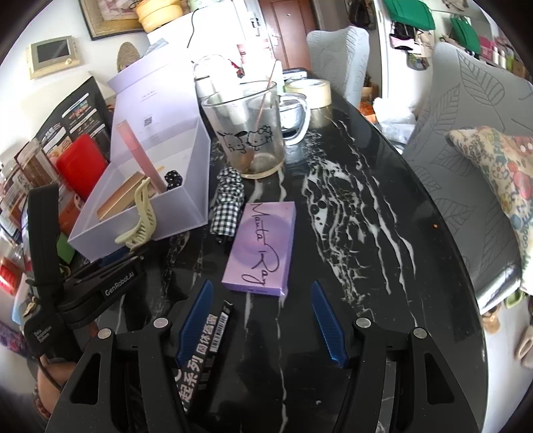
As the crow flies, the tape roll located at [317, 91] to the purple box located at [258, 265] is 38 cm.
Edge to edge, the purple box located at [258, 265] spans 5 cm.
Between the purple box located at [258, 265] and the tape roll located at [317, 91], the one lying at greater depth is the tape roll.
